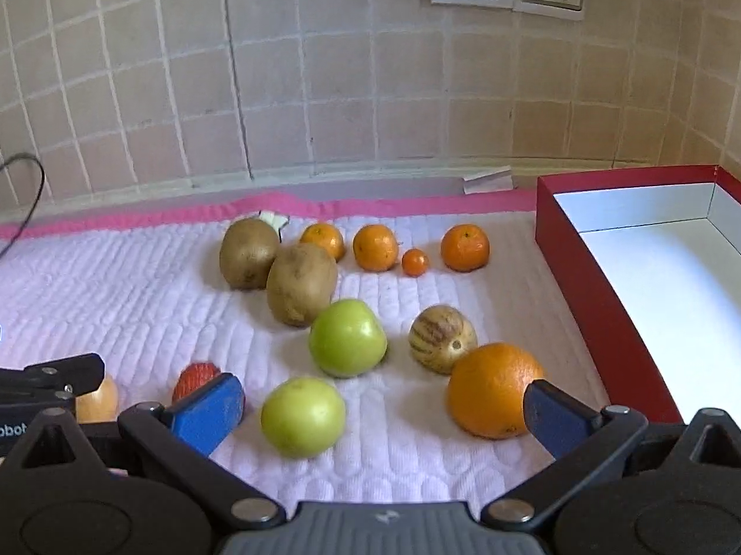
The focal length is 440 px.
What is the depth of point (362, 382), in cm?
27.3
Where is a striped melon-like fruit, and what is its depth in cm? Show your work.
Location: (442, 337)
Opposite edges: (416, 361), (463, 316)
Span in pixels = sqrt((463 - 416)^2 + (361 - 316)^2) = 65 px
True span ≈ 4.1 cm
Distance = focal length * true span / span in pixels = 440 * 4.1 / 65 = 27.8 cm
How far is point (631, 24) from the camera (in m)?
0.379
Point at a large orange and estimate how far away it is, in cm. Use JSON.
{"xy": [494, 389], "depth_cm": 21.7}
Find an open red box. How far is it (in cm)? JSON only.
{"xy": [577, 271], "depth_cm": 29.7}
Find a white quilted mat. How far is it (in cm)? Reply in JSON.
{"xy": [118, 283], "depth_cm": 35.4}
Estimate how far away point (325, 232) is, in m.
0.365
